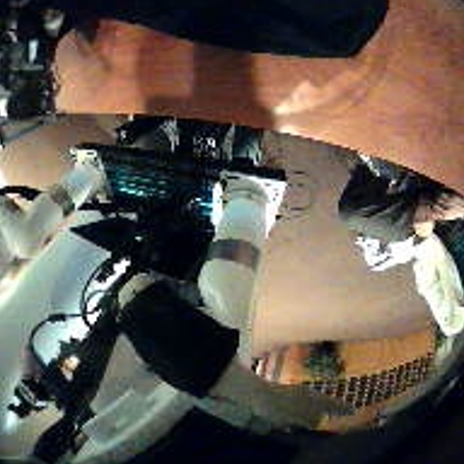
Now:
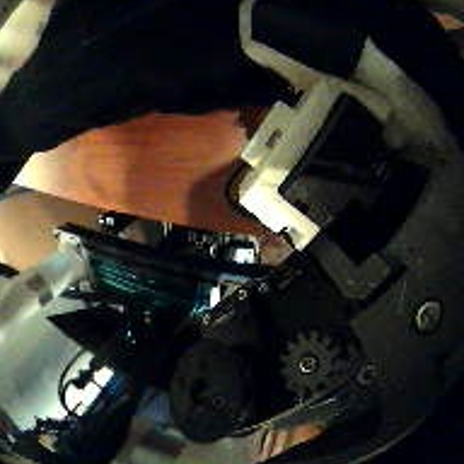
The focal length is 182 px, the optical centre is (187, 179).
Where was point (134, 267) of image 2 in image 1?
[146, 170]
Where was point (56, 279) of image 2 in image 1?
[77, 190]
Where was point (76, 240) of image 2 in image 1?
[93, 154]
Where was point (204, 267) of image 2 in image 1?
[208, 164]
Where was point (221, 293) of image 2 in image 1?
[222, 188]
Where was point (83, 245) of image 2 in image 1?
[100, 158]
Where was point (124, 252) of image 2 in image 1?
[138, 158]
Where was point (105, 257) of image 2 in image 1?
[120, 166]
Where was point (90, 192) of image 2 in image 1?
[108, 99]
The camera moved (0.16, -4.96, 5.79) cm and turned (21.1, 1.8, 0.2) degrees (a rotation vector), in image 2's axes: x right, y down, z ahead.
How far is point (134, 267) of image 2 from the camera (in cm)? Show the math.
In image 1: (146, 170)
Lens distortion: too large to triangulate
Depth: about 36.5 cm
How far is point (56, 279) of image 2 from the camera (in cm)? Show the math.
In image 1: (77, 190)
Lens distortion: too large to triangulate
Depth: about 34.1 cm
